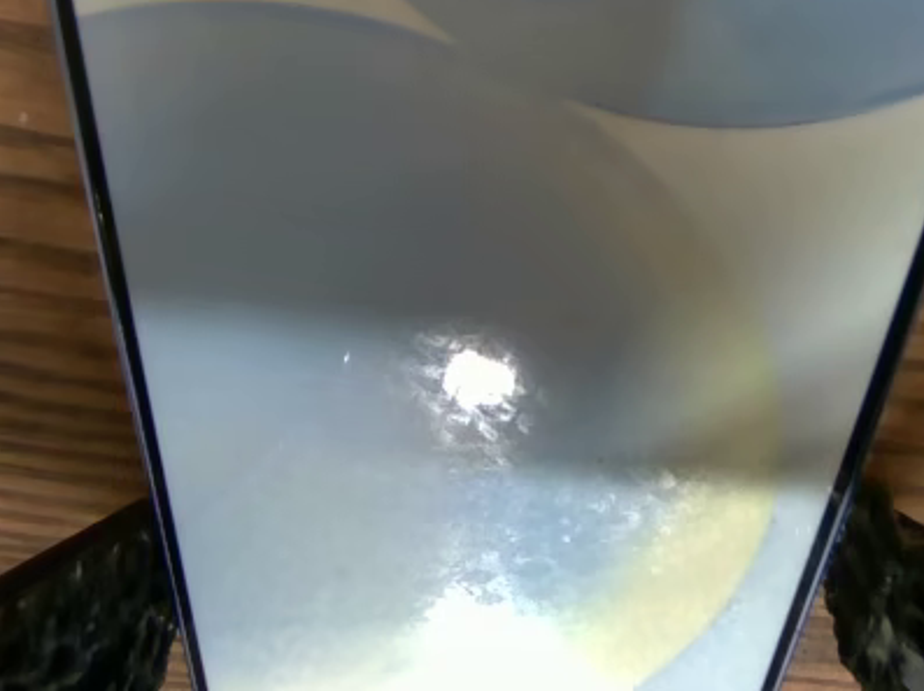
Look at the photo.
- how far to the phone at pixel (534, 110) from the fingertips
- About 2.2 inches straight-line.
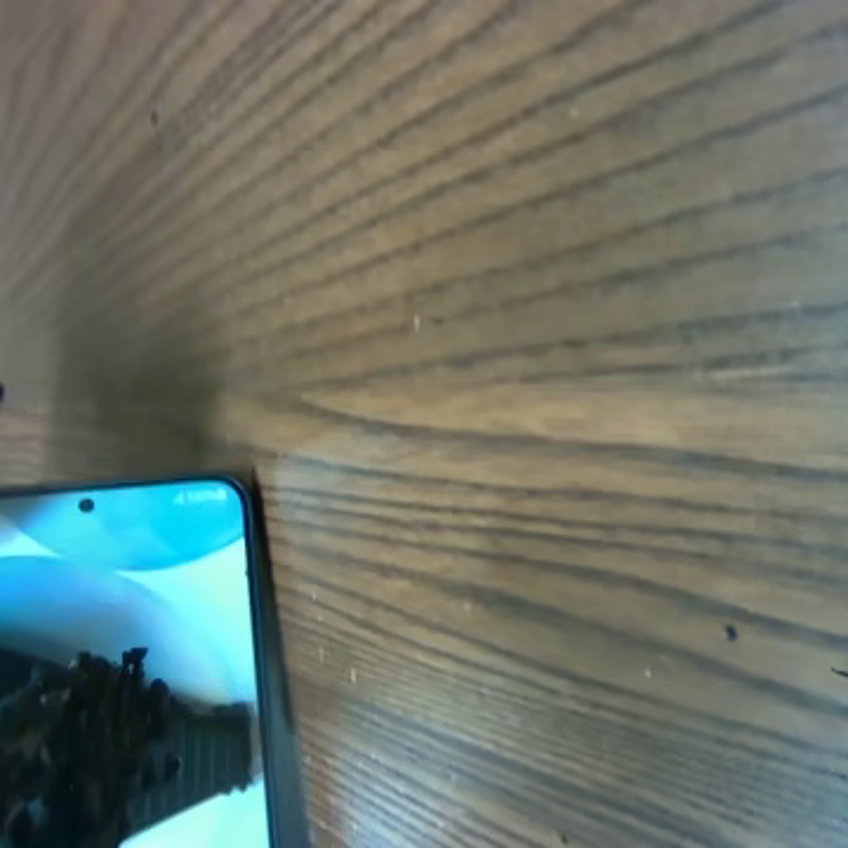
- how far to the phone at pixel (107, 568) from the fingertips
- About 5.2 inches straight-line.
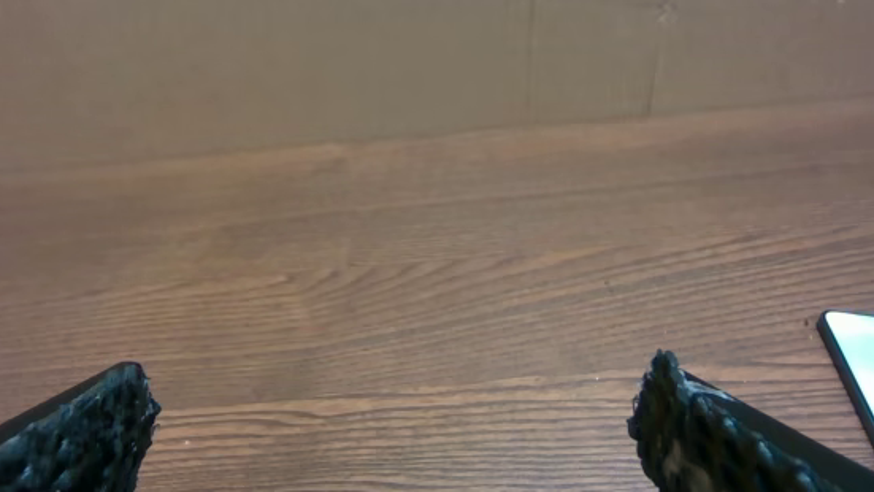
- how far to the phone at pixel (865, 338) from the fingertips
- About 13.0 inches straight-line.
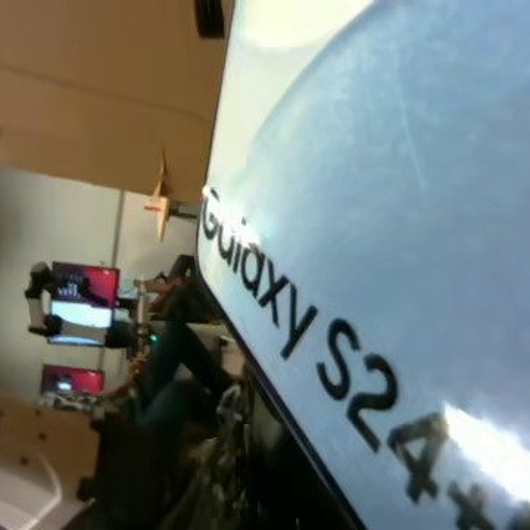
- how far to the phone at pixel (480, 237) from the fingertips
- About 2.8 inches straight-line.
